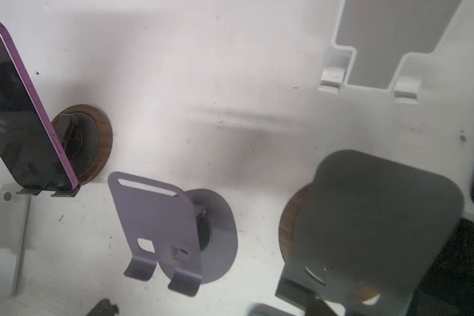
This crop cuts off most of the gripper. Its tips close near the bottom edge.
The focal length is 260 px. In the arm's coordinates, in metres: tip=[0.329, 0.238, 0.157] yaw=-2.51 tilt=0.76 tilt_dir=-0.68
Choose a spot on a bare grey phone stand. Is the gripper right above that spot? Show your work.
Bare grey phone stand: pixel (186, 221)
Where the gripper would land: (251, 271)
Error right in the picture ~ -0.029 m
Error up in the picture ~ 0.033 m
Picture right, in the arm's axes = (cos(yaw), sin(yaw)) = (cos(-2.51), sin(-2.51)) = (-0.807, -0.590)
Picture up, in the arm's axes = (-sin(yaw), cos(yaw)) = (0.590, -0.807)
Move = error right * picture right + error up * picture up = -0.029 * (-0.807, -0.590) + 0.033 * (0.590, -0.807) = (0.043, -0.010) m
Goal = tip + move = (0.329, 0.238) + (0.043, -0.010) = (0.372, 0.228) m
Distance to move = sqrt(0.043**2 + (-0.010)**2) = 0.044 m
Lined up (within 0.02 m)? 0.044 >= 0.02, so no
